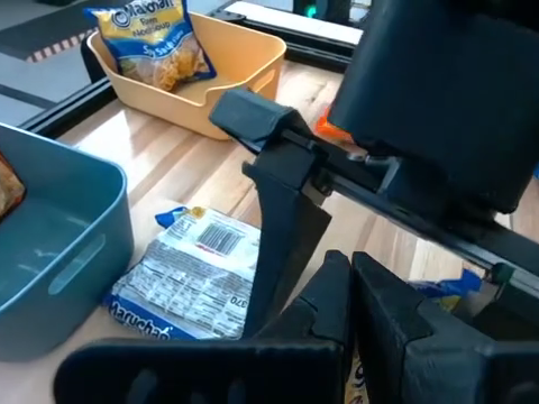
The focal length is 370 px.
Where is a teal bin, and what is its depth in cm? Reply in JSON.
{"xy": [69, 267], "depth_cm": 22.5}
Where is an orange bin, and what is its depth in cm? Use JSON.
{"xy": [246, 52], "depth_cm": 47.6}
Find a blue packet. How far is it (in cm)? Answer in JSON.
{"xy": [154, 46], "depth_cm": 43.2}
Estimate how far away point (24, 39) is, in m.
2.333
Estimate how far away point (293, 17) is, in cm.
68.4
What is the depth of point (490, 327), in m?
0.123
